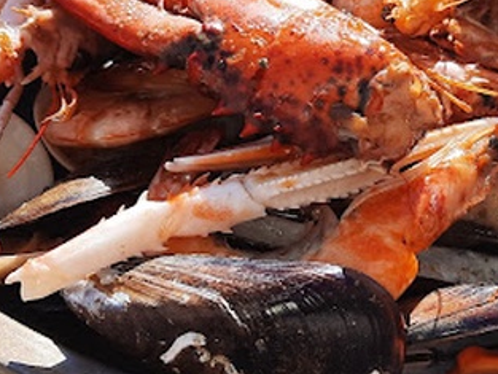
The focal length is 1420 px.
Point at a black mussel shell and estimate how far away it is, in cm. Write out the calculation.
Location: (249, 331)
Edge pixels: (64, 296), (401, 354)
Apparent span = √((401 − 64)² + (354 − 296)²) = 342 px
Real span ≈ 8.0 cm
Distance from the camera = focal length × real span / apparent span = 1420 × 8.0 / 342 = 33.2 cm
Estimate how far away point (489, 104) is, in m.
0.406
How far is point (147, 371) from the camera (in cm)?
33.6
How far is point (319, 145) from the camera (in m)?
0.385
